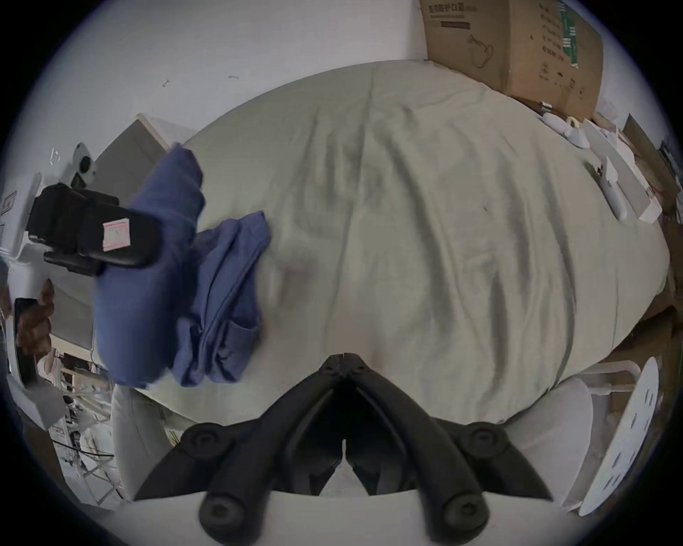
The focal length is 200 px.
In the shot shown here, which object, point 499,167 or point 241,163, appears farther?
point 241,163

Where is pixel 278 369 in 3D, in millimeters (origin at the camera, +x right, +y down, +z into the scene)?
(-51, 77, 145)

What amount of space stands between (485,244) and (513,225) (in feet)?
0.147

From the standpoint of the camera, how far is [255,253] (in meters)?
0.186

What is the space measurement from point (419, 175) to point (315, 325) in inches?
7.17

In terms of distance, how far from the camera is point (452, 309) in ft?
0.432

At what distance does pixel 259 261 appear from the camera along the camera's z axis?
19.4cm

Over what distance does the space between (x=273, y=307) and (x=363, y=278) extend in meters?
0.082

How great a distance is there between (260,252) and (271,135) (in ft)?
0.973

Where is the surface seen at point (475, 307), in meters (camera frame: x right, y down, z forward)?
(0.099, 0.025, 0.127)

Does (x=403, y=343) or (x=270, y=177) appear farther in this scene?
(x=270, y=177)

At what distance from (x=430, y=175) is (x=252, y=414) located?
0.287m

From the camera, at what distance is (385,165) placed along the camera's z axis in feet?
0.677

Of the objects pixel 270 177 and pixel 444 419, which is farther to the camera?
pixel 270 177

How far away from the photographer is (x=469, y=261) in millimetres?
142

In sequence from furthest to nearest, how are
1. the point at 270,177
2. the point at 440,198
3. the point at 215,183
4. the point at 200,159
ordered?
the point at 200,159
the point at 215,183
the point at 270,177
the point at 440,198

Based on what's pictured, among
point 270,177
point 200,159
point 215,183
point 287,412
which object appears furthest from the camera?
point 200,159

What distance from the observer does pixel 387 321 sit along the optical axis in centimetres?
14.1

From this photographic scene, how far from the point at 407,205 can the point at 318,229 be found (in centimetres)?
8.8

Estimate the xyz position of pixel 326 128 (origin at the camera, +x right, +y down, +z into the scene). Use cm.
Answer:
(-2.5, -24.3, 28.2)

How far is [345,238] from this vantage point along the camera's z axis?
0.178 m

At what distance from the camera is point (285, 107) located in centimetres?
41.0

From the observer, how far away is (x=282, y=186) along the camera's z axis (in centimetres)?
23.6
